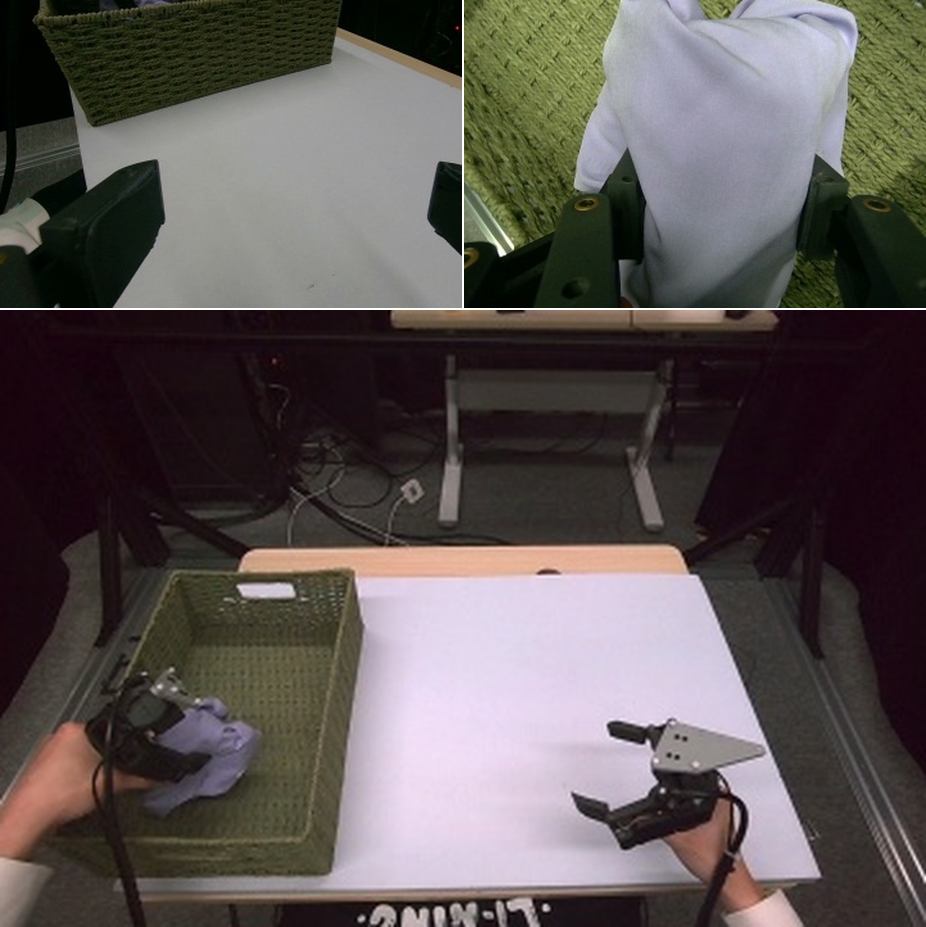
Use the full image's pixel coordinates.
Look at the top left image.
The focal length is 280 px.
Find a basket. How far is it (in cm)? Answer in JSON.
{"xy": [193, 51], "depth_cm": 34.5}
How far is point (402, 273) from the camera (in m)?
0.198
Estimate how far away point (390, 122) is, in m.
0.346
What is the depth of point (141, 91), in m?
0.339
